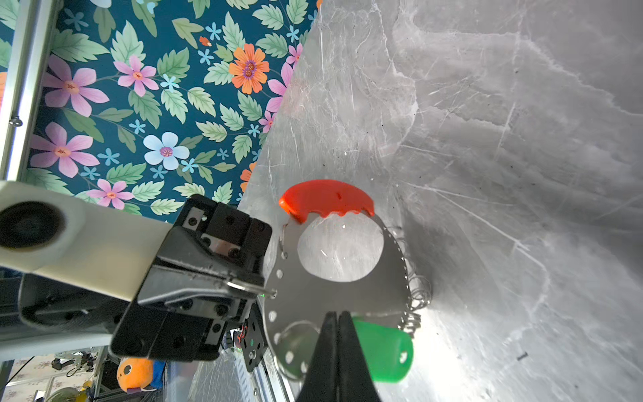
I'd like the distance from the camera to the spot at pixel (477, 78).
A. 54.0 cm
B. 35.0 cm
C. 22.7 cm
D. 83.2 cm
C

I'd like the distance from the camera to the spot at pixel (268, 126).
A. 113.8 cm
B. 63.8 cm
B

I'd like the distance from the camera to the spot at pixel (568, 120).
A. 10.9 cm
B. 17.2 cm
B

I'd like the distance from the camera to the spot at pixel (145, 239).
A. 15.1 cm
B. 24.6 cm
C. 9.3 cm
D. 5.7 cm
A

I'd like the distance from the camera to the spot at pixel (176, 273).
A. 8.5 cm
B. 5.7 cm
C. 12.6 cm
C

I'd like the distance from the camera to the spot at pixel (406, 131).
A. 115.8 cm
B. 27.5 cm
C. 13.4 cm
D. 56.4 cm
B

